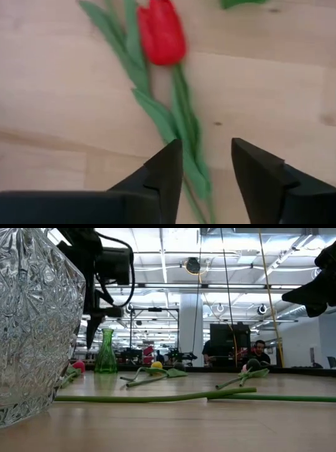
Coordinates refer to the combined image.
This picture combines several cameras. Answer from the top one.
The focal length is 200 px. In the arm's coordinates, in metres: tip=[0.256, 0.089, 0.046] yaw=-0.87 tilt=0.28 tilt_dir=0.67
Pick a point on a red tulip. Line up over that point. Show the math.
Red tulip: pixel (161, 30)
Where the gripper would land: (199, 133)
Offset right in the picture: about -0.026 m
Offset up in the picture: about 0.073 m
Picture right, in the arm's axes = (cos(yaw), sin(yaw)) = (cos(-0.87), sin(-0.87)) = (0.645, -0.764)
Picture up, in the arm's axes = (-sin(yaw), cos(yaw)) = (0.764, 0.645)
Move = offset right * picture right + offset up * picture up = -0.026 * (0.645, -0.764) + 0.073 * (0.764, 0.645) = (0.039, 0.067) m
Goal = tip + move = (0.256, 0.089) + (0.039, 0.067) = (0.295, 0.156) m
Length of the move = sqrt(0.039^2 + 0.067^2) = 0.078 m
Lined up already (within 0.02 m)? 0.078 >= 0.02, so no
